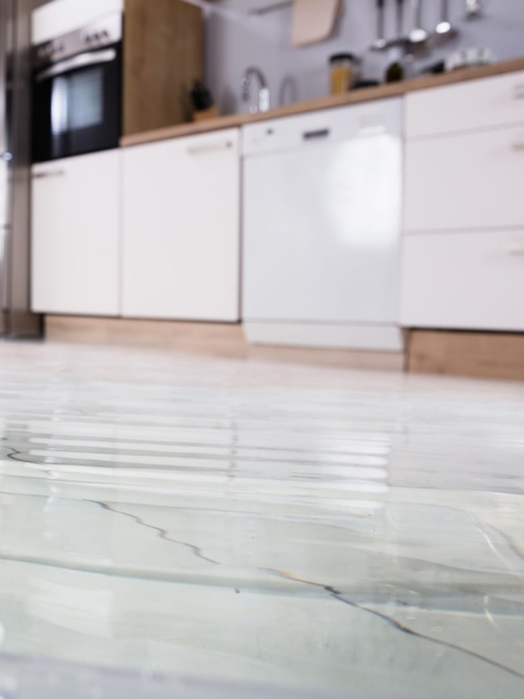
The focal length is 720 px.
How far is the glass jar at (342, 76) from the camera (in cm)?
273.4
